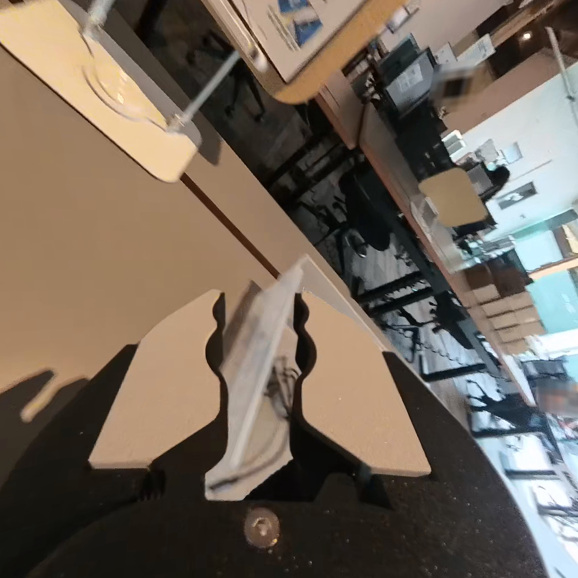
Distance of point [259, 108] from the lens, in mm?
About 2669 millimeters.
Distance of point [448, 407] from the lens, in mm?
About 3368 millimeters.
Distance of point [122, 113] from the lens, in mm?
About 390 millimeters.
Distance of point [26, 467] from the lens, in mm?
About 53 millimeters.
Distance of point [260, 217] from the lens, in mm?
About 560 millimeters.
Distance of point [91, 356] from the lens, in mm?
About 252 millimeters.
